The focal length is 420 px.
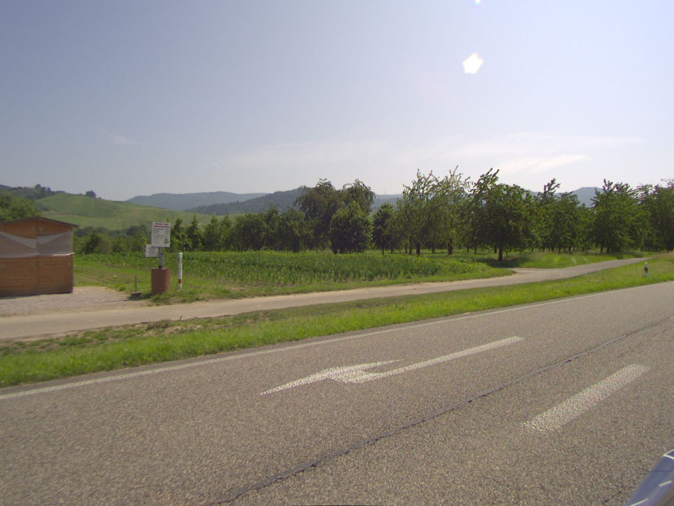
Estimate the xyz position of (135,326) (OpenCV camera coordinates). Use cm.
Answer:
(-445, 156, 933)

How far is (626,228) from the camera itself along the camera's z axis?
46206 millimetres

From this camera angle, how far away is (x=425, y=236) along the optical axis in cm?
4028

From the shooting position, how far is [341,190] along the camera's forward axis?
186ft

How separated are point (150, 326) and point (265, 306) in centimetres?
398

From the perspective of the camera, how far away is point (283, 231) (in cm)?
5220

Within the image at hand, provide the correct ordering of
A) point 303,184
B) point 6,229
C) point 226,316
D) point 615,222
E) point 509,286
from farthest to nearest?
point 303,184 > point 615,222 > point 509,286 > point 6,229 > point 226,316

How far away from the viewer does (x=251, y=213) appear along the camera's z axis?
197ft

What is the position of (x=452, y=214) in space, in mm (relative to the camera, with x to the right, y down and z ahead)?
(11439, -3699, 41387)

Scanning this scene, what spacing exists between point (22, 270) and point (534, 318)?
49.9 ft

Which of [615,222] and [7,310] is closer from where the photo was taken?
[7,310]

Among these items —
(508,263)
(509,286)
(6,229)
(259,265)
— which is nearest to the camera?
(6,229)

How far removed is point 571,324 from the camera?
26.7 ft

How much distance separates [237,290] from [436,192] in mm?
30549

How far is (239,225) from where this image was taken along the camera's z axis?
196 feet

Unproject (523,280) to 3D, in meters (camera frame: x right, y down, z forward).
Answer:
(10.40, 1.47, 23.17)

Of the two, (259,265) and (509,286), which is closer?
(509,286)

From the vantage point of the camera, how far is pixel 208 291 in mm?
14740

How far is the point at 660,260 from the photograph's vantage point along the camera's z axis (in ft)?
123

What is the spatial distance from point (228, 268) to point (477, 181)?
26.4 metres

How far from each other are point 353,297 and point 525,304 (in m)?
5.95

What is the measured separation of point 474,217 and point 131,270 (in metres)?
28.6

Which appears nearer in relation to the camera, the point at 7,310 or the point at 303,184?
the point at 7,310
